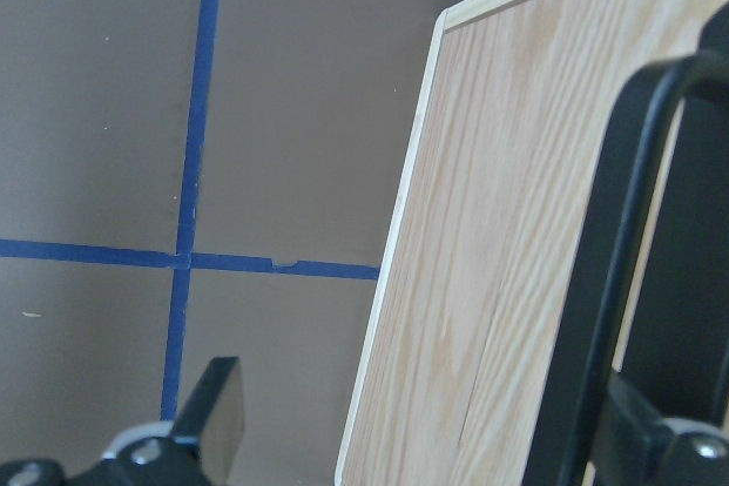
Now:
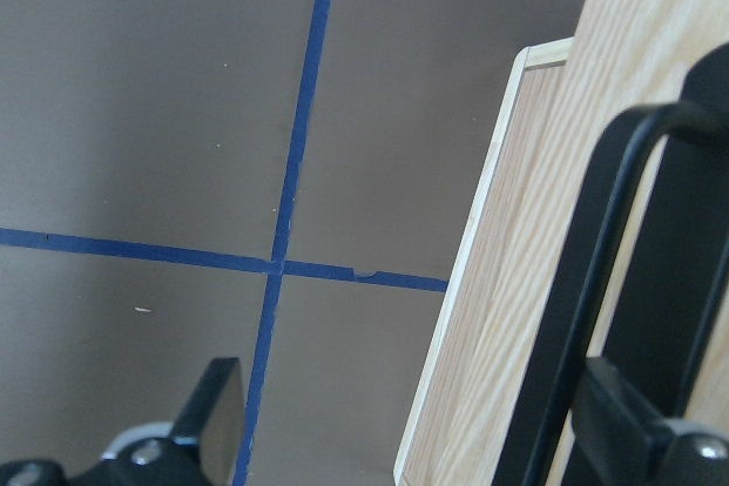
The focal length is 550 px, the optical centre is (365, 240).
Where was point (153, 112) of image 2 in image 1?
[26, 93]
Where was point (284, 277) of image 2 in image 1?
[193, 272]
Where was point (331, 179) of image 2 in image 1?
[238, 160]
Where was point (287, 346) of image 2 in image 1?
[202, 348]
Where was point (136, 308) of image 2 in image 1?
[24, 313]
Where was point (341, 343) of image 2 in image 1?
[263, 341]
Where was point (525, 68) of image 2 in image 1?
[444, 31]
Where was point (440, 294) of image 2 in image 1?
[370, 281]
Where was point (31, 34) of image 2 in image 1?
out of view
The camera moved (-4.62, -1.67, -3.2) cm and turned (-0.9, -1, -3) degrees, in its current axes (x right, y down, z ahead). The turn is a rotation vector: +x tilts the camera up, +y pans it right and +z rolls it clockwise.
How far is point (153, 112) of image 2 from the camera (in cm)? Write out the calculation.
In image 1: (26, 93)
Lens distortion: small
With the camera's turn undone = (26, 93) rotated by (0.9, 1, 3) degrees = (46, 68)
Disparity in x = 46 - 153 = -107 px
Pixels from centre = 46 - 365 = -319 px
Depth = (focal length × move right - pixels from centre × move ahead) / disparity = (550 × (-4.62) - (-319) × (-3.2)) / (-107) = (-2541 - 1020.8) / (-107) = -3561.8 / (-107) = 33.3 cm
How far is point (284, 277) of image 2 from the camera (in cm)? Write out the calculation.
In image 1: (193, 272)
Lens distortion: small
With the camera's turn undone = (193, 272) rotated by (0.9, 1, 3) degrees = (202, 254)
Disparity in x = 202 - 284 = -82 px
Pixels from centre = 202 - 365 = -163 px
Depth = (focal length × move right - pixels from centre × move ahead) / disparity = (550 × (-4.62) - (-163) × (-3.2)) / (-82) = (-2541 - 521.6) / (-82) = -3062.6 / (-82) = 37.3 cm
